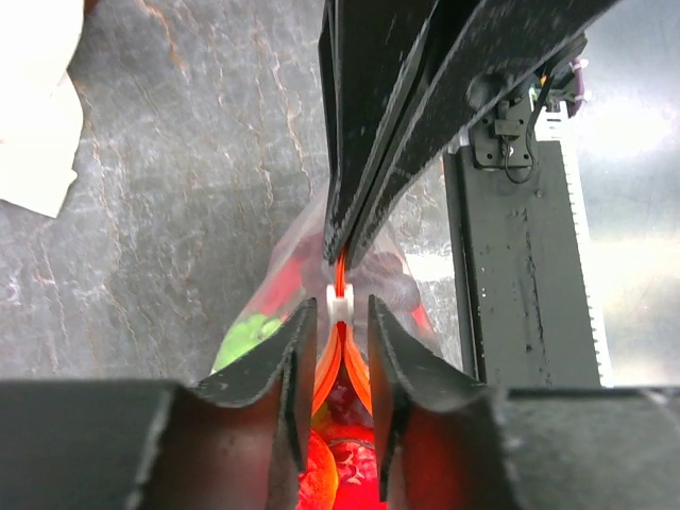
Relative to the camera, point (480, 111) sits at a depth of 96 mm.
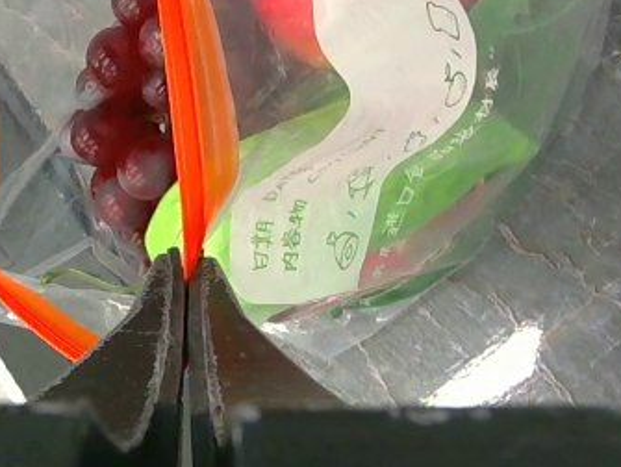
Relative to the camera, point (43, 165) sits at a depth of 440 mm.
